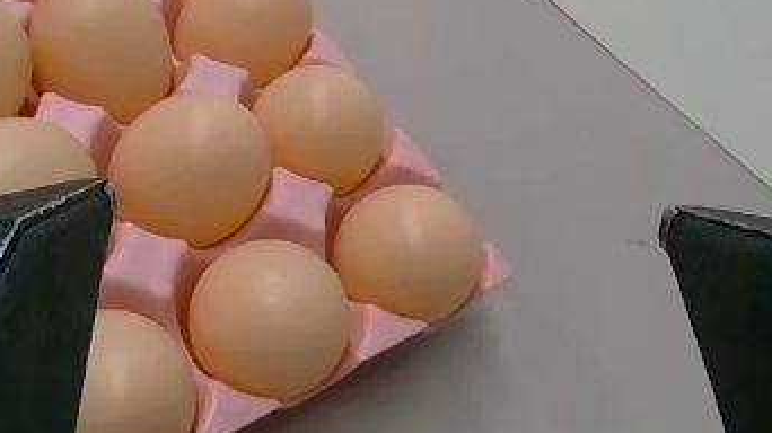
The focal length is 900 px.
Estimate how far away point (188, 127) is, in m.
0.230
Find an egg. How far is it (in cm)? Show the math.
Position in the image: (267, 319)
Edges: (195, 293), (345, 343)
Apparent size = √((345 - 195)² + (343 - 293)²) = 158 px
Actual size ≈ 3.7 cm
Distance from the camera = focal length × actual size / apparent size = 900 × 3.7 / 158 = 21.1 cm
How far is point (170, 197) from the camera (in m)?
0.224
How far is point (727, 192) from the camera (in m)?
0.327
